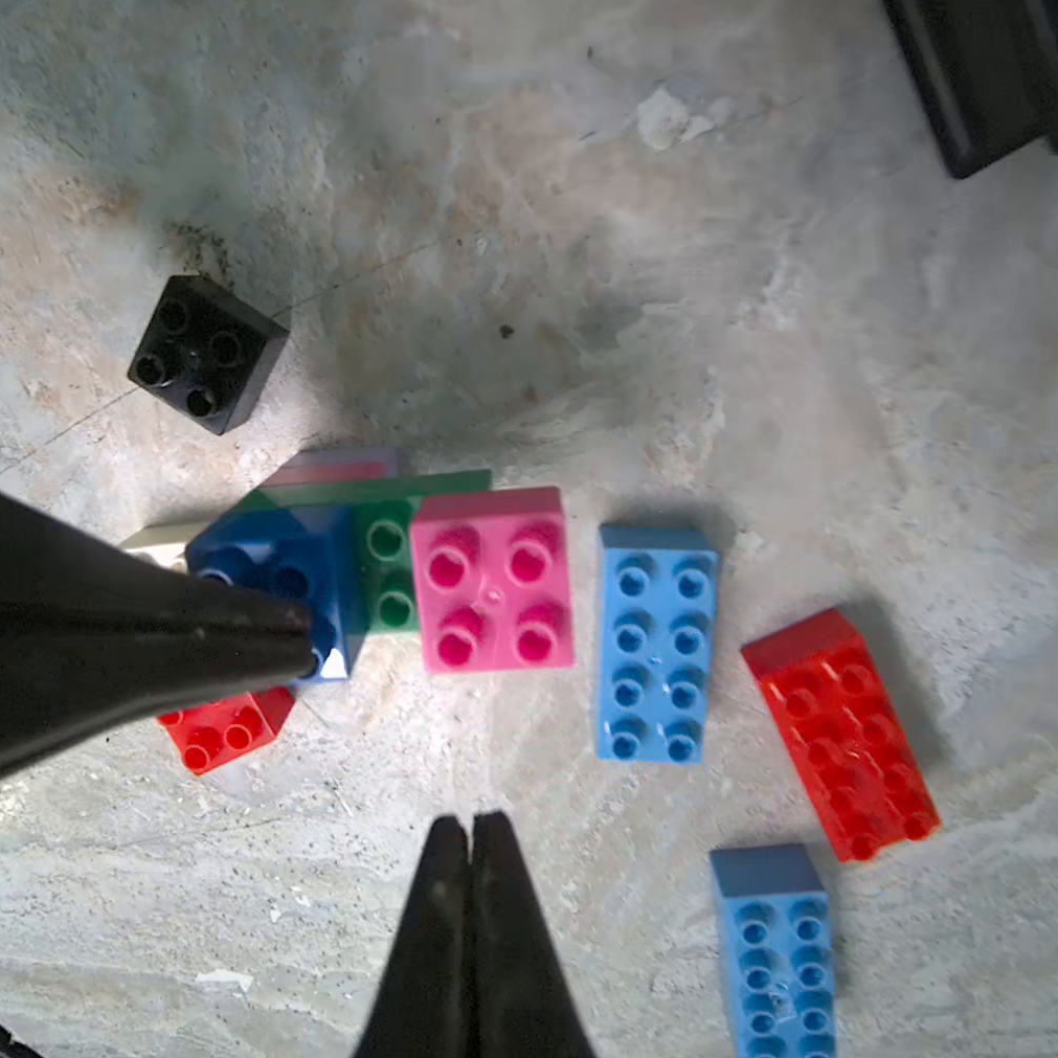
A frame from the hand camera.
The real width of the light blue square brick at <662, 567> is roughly 0.031 m.
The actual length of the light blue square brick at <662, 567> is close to 0.066 m.
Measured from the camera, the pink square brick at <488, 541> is 0.139 m away.
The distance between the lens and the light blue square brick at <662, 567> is 0.199 m.
